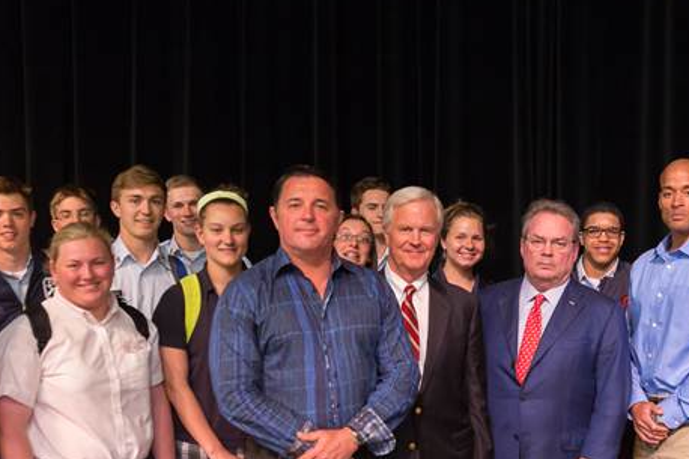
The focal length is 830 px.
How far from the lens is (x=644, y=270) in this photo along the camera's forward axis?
9.78ft

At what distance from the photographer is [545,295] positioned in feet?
9.21

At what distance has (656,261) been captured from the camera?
9.68ft

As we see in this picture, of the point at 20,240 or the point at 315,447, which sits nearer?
the point at 315,447

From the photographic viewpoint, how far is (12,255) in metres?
3.38

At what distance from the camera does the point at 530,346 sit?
2.76m

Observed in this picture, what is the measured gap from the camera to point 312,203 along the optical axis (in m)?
2.61

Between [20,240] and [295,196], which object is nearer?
[295,196]

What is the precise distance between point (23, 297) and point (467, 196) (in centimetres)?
232

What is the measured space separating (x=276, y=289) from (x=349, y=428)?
18.9 inches

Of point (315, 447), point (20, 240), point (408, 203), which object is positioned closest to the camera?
point (315, 447)

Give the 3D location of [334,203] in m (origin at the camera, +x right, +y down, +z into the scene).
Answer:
(-0.02, -0.08, 2.69)

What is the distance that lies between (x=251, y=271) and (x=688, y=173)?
5.13 ft

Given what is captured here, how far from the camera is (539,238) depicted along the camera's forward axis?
9.05ft

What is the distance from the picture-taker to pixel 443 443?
9.11ft

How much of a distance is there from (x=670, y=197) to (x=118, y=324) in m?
1.93

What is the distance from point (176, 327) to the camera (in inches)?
117

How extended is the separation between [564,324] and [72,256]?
155 cm

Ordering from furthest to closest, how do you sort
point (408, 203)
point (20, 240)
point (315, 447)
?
point (20, 240) → point (408, 203) → point (315, 447)

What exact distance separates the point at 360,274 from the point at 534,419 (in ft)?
2.48

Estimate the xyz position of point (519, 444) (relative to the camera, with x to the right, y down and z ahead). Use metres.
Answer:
(0.59, 0.73, 2.72)

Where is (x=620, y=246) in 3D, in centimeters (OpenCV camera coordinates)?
(128, 7, 376)
